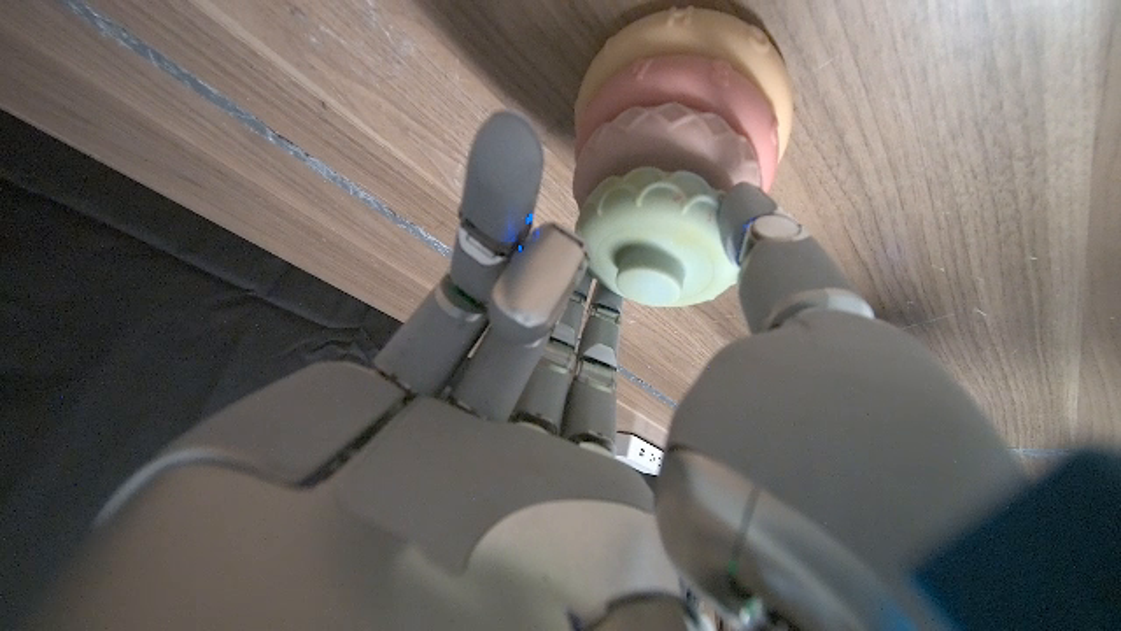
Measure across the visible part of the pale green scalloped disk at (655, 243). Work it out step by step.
True size ≈ 4.4 cm
Edge pixels: (638, 169), (670, 306)
Apparent size = √((670 - 638)² + (306 - 169)²) = 141 px
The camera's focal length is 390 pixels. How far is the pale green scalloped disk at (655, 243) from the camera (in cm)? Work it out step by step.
Depth = focal length × true size / apparent size = 390 × 4.4 / 141 = 12.2 cm
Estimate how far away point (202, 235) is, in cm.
43.1
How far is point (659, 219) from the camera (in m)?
0.12
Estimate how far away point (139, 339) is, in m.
0.39
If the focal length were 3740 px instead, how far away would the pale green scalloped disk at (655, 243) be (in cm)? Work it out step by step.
Depth = focal length × true size / apparent size = 3740 × 4.4 / 141 = 116.7 cm
